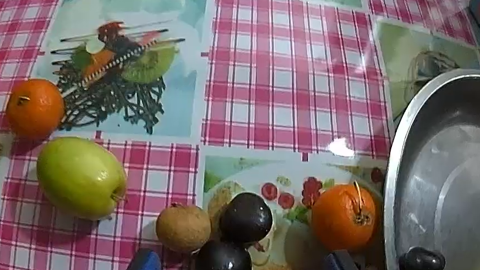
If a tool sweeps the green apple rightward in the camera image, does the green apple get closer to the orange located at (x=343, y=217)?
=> Yes.
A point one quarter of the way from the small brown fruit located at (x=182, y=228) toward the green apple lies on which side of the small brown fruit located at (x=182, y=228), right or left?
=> Left.
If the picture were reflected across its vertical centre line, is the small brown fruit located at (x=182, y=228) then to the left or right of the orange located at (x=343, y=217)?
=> Right.
